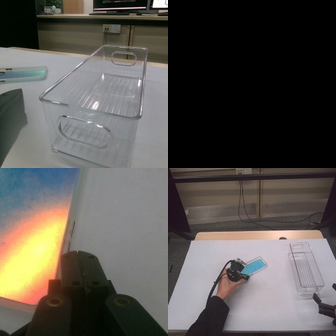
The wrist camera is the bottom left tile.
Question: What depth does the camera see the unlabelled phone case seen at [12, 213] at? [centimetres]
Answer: 11.7 centimetres

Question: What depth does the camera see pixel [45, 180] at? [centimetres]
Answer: 13.1 centimetres

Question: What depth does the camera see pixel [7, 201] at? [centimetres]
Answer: 11.8 centimetres

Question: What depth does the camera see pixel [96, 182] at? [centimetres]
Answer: 14.2 centimetres

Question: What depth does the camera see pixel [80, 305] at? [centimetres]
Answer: 6.4 centimetres

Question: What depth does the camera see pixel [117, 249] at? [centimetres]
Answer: 12.9 centimetres

